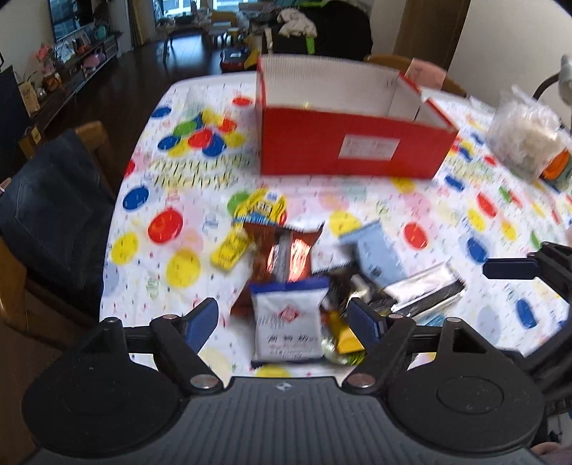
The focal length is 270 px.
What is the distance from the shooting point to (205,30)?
2411 millimetres

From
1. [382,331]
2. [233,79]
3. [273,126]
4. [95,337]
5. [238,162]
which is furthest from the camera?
[233,79]

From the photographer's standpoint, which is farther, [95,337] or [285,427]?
[95,337]

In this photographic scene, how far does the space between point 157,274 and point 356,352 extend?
0.700 ft

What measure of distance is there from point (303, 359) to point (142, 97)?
8.513 feet

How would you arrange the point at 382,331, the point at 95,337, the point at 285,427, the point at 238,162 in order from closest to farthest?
the point at 285,427, the point at 95,337, the point at 382,331, the point at 238,162

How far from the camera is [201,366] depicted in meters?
0.066

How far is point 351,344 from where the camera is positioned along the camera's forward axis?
0.208 meters

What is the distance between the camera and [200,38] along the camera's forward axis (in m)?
3.146

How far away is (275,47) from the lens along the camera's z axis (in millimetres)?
1573

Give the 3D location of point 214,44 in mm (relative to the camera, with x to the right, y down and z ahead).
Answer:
(-975, -2740, 2961)

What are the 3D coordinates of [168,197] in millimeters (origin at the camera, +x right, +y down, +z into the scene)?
(-150, -53, 325)

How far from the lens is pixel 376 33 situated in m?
1.650

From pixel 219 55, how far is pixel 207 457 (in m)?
3.538

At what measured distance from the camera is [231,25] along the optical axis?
125.64 inches

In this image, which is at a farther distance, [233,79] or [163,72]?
[163,72]

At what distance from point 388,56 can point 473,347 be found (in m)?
1.049

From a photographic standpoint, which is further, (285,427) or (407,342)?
(407,342)

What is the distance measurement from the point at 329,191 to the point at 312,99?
9.22 inches

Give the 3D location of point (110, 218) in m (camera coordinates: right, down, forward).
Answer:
(-0.367, -0.043, 0.481)

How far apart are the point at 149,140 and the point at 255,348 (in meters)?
0.378

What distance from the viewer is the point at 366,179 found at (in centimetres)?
37.0

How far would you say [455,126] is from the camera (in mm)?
306
